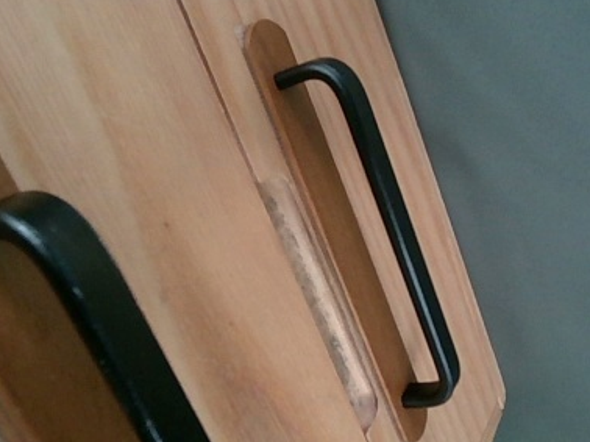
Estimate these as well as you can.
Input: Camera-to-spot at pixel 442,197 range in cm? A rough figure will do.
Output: 38
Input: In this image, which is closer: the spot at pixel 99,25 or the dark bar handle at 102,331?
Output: dark bar handle at 102,331
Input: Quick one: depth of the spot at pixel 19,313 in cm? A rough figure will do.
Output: 15
